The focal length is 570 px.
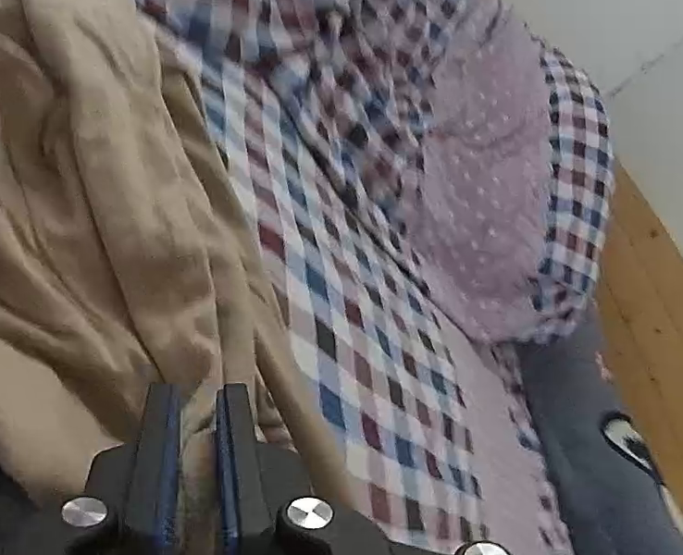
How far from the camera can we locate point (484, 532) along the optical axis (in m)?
0.467

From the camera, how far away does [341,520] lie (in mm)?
81

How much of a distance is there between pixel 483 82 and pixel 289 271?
605 millimetres

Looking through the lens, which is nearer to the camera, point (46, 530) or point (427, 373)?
point (46, 530)

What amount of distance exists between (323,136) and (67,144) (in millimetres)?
419

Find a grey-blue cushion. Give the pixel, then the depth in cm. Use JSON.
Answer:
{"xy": [614, 492], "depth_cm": 73.5}

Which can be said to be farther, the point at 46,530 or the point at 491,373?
the point at 491,373

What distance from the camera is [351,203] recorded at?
57.6cm

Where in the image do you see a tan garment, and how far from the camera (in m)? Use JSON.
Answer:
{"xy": [20, 187], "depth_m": 0.168}

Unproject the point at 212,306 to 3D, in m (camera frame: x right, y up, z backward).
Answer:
(-0.040, -0.009, -0.174)

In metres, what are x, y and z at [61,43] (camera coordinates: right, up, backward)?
(-0.105, 0.093, -0.189)

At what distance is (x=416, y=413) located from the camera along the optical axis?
452 mm

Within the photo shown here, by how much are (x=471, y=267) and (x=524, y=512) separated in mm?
327

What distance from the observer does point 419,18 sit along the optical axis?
773 mm

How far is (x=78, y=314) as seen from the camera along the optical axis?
0.496 ft

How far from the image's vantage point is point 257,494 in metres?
0.087

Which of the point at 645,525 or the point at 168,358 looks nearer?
the point at 168,358

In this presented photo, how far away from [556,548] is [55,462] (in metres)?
0.719

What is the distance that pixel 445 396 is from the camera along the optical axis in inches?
20.83
